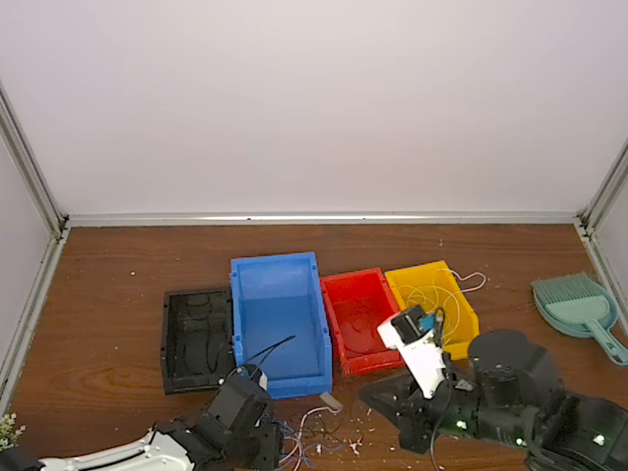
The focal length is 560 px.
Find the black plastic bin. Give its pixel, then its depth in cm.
(198, 326), 106.7 cm
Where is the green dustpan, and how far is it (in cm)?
(564, 301), 108.4 cm
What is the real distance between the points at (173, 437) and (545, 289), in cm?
78.9
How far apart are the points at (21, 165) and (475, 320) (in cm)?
91.8
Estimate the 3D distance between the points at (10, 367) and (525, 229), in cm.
109.0
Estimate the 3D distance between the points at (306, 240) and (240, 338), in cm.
36.1
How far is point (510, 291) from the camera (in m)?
1.118
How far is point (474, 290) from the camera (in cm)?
99.7
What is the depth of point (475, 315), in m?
0.982
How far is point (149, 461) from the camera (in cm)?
58.2
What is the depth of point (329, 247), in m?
1.209
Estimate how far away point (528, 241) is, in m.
1.211
